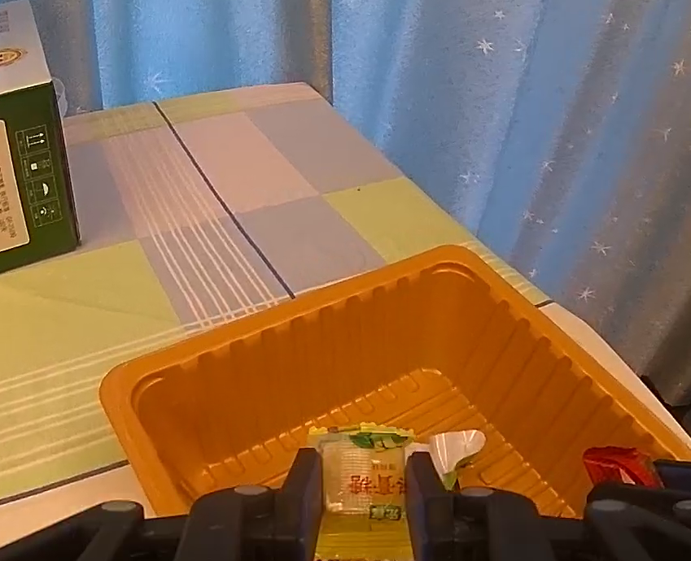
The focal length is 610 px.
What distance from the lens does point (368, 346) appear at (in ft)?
1.063

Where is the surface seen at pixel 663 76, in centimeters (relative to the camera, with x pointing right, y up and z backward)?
(48.4, 32.1, -80.9)

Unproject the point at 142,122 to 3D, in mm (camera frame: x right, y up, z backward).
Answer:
(-196, 155, -556)

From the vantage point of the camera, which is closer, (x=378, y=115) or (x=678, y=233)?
(x=378, y=115)

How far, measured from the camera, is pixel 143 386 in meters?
0.252

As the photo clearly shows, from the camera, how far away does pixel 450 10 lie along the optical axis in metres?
0.692

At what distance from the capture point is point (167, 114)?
1.882 feet

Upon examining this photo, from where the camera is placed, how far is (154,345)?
1.137 feet

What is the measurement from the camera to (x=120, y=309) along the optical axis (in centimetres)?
36.4

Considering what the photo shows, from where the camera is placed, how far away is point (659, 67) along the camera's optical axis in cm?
79.9

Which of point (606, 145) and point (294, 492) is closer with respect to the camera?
point (294, 492)

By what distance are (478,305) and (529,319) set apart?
0.033m

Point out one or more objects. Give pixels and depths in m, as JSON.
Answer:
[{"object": "ribbed orange plastic tray", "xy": [254, 372], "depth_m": 0.285}, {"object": "yellow-green jelly packet", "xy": [364, 482], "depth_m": 0.141}]

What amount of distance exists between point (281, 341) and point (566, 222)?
2.741ft

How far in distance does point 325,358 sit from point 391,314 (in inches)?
1.76

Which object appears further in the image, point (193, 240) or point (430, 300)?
point (193, 240)

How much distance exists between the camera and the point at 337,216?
0.464m

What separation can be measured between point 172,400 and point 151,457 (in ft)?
0.144
